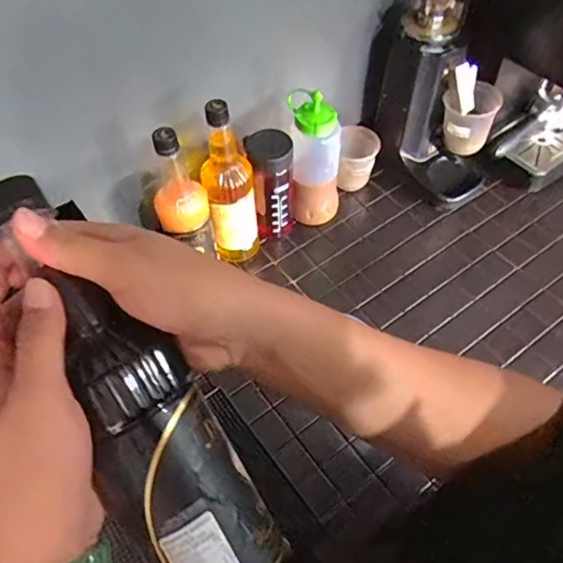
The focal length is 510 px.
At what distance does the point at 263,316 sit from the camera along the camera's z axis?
269 millimetres

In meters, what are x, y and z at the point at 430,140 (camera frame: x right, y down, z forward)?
(0.261, -0.247, 0.892)

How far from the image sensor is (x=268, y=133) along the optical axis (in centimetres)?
75.9

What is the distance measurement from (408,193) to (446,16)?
28.9 centimetres

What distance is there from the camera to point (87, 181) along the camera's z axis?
1076 millimetres

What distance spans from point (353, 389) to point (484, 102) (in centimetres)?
71.1

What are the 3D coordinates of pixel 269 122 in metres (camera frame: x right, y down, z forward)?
(-0.020, -0.259, 0.832)

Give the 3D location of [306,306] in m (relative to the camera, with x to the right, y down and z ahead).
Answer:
(0.014, 0.014, 0.284)

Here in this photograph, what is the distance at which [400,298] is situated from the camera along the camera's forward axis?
0.843 metres

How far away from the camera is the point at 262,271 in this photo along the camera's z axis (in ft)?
2.834

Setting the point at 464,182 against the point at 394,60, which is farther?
the point at 464,182

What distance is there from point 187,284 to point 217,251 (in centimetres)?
58.0

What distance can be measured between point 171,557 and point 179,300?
0.127 metres

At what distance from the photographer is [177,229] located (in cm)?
72.6

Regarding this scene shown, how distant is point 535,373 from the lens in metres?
0.736

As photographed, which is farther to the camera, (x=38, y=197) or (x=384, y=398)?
(x=384, y=398)

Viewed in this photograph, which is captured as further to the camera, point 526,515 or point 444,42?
point 444,42

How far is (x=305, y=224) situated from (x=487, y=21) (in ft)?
1.503

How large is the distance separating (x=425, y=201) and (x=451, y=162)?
8.0 centimetres

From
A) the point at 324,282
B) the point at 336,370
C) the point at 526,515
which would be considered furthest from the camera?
the point at 324,282

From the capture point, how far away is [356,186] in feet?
3.097

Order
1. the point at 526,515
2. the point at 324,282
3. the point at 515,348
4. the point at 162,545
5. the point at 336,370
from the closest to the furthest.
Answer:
the point at 162,545
the point at 336,370
the point at 526,515
the point at 515,348
the point at 324,282

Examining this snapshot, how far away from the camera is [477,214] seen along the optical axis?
90.8 centimetres
